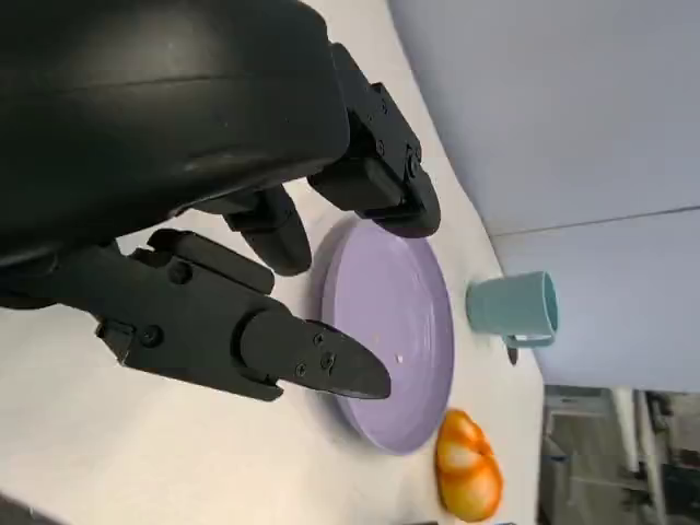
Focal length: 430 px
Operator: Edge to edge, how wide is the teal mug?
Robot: My estimate is 4 inches.
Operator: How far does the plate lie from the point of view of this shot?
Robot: Maybe 15 inches.
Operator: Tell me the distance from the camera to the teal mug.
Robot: Looks like 20 inches.
